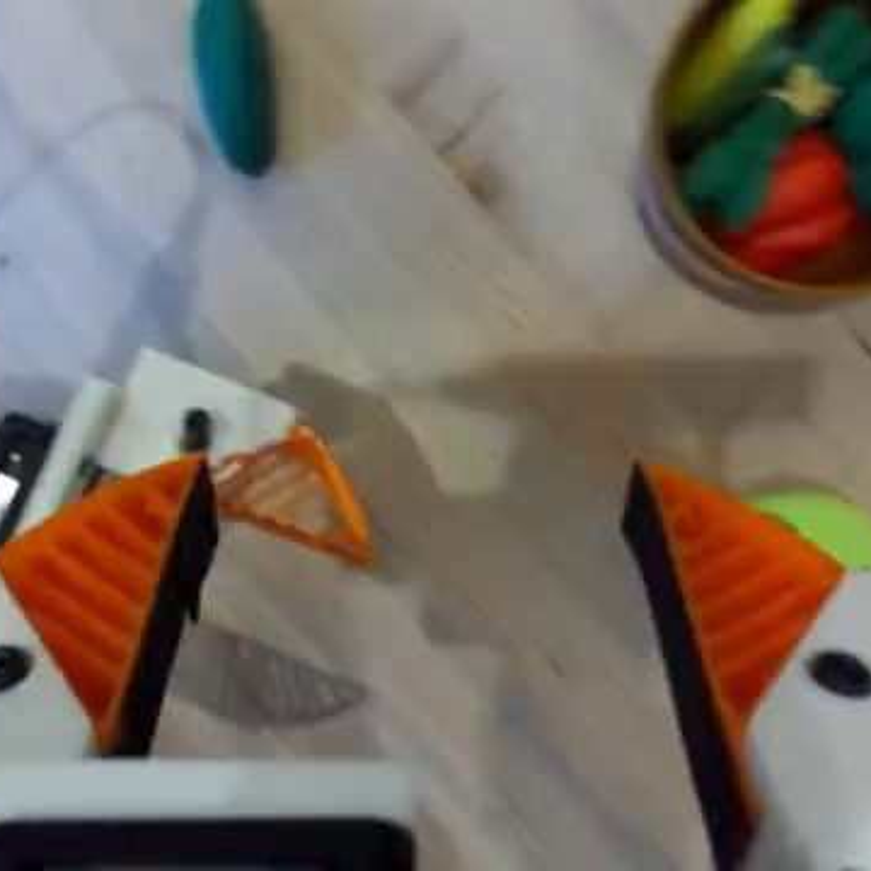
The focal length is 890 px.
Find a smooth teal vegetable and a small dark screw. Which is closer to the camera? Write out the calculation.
Smooth teal vegetable: pixel (233, 59), depth: about 40.0 cm
Small dark screw: pixel (1, 666), depth: about 12.4 cm
Depths: 12.4 < 40.0
Closer to the camera: small dark screw
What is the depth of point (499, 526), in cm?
43.5
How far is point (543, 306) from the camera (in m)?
0.425
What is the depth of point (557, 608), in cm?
43.4
